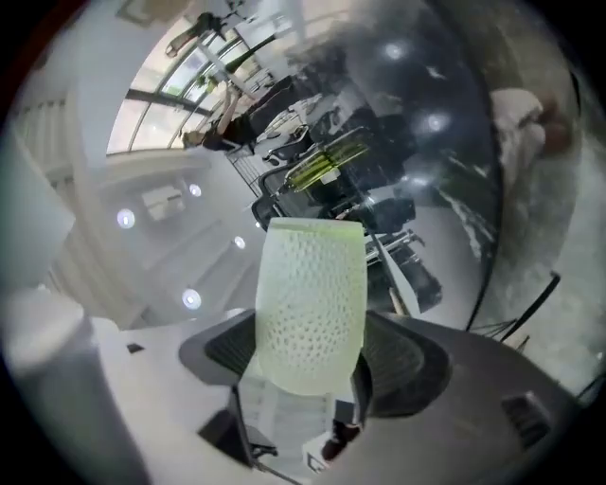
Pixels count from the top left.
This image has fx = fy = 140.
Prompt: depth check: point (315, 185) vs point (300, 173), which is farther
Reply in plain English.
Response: Looking at point (315, 185) and point (300, 173), the one further back is point (315, 185).

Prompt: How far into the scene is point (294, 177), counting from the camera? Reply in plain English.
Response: The depth of point (294, 177) is 0.341m.

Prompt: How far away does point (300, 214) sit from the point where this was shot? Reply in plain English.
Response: The camera depth at point (300, 214) is 0.975m.

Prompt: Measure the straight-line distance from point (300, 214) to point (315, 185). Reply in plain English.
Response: Going straight from point (300, 214) to point (315, 185) covers 0.231m.

